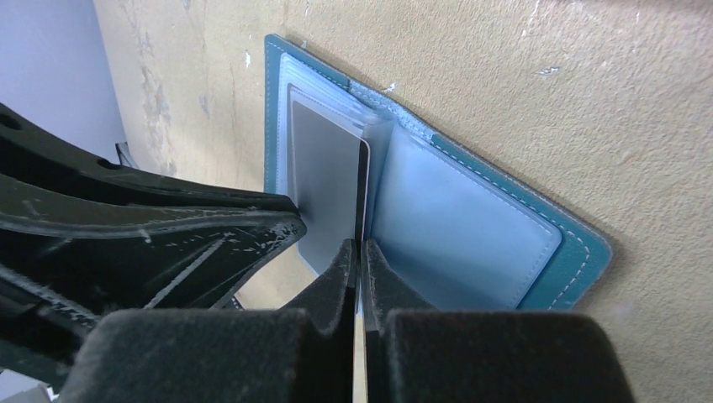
* **more distant of the surface at (x=314, y=89) / the surface at (x=607, y=46):** surface at (x=314, y=89)
* **more distant of the surface at (x=46, y=310) / the surface at (x=293, y=65):** surface at (x=293, y=65)
* **more distant of the surface at (x=192, y=342) / the surface at (x=329, y=179):** surface at (x=329, y=179)
* **the surface at (x=23, y=140) depth value (m):** 0.127
* **Euclidean the surface at (x=23, y=140)–the surface at (x=46, y=310) (m):** 0.060
* **the surface at (x=607, y=46)–the surface at (x=314, y=89) distance (m):** 0.101
